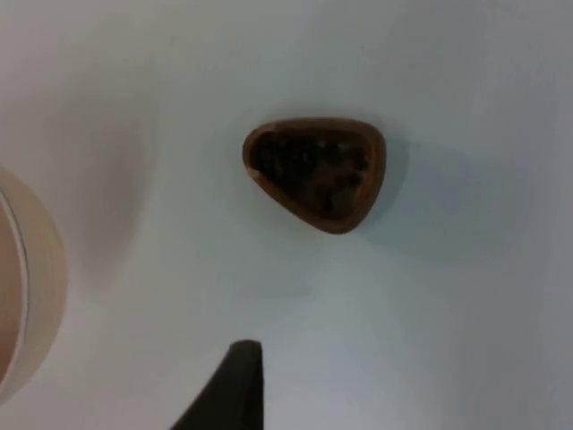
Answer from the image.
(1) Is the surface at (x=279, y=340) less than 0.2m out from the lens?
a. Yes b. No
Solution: b.
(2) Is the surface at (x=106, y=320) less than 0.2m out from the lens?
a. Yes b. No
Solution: b.
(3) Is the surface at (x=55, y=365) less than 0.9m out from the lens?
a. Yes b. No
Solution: a.
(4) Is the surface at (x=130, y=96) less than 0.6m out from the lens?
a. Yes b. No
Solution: a.
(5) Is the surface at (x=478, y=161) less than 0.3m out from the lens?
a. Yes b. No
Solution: b.
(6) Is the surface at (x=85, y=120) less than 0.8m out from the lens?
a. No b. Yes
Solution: b.
